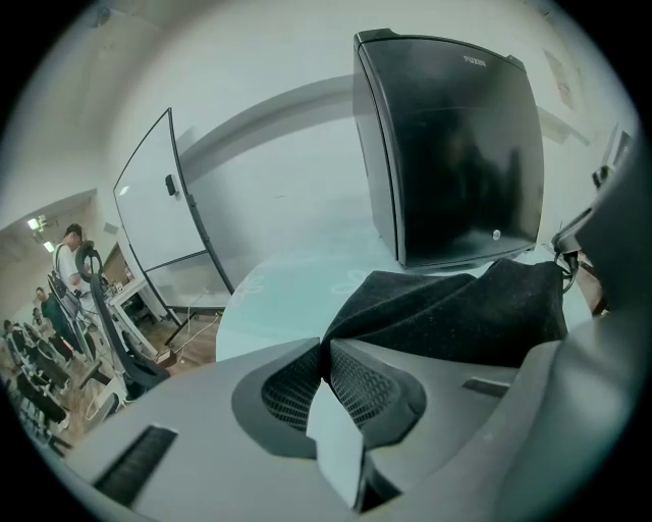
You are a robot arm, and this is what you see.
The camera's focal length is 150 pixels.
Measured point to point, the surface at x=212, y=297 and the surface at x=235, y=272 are 50.2 cm apart.
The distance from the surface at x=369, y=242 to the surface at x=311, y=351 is 45.8 cm.
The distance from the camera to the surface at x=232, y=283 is 121.8 cm.
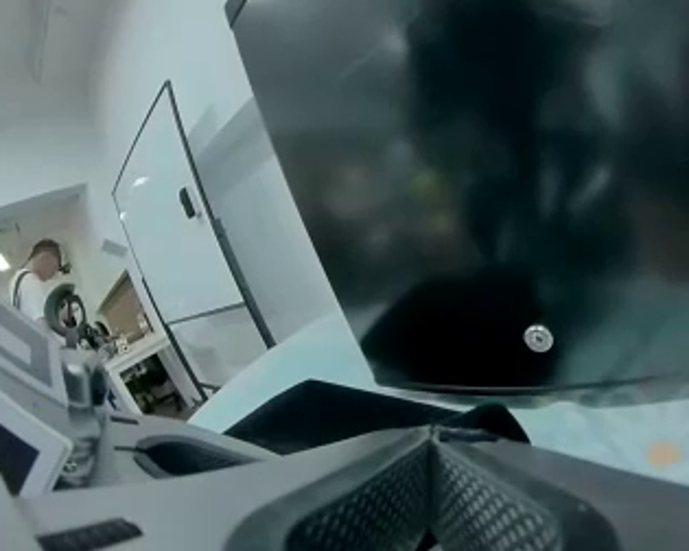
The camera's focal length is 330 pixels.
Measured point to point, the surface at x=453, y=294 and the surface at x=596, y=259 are 10.8 cm apart.
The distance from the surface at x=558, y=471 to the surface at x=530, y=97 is 18.4 cm.
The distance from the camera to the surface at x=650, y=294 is 14.1 cm.
